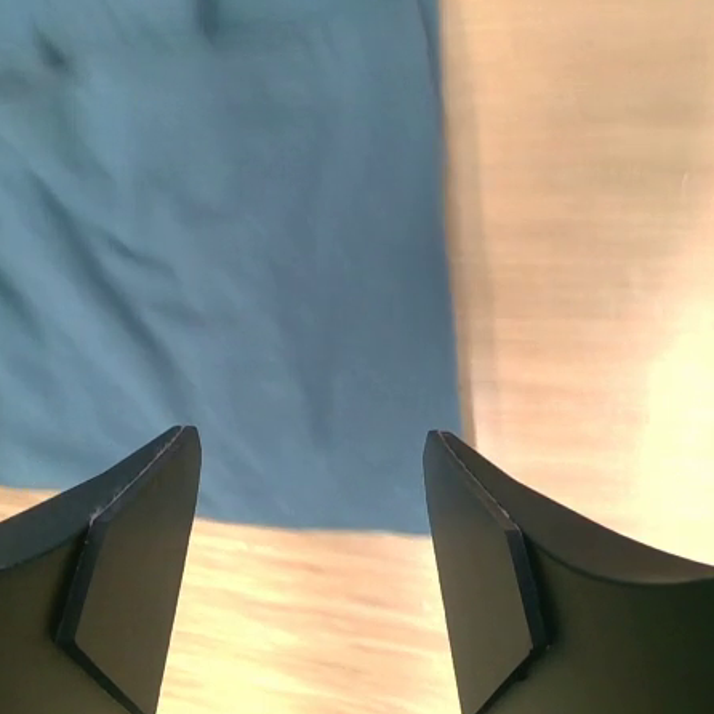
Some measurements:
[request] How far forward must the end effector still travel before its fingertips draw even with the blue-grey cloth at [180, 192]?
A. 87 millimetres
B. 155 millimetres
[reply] B
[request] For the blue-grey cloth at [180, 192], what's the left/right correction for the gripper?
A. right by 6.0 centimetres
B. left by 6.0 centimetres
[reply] B
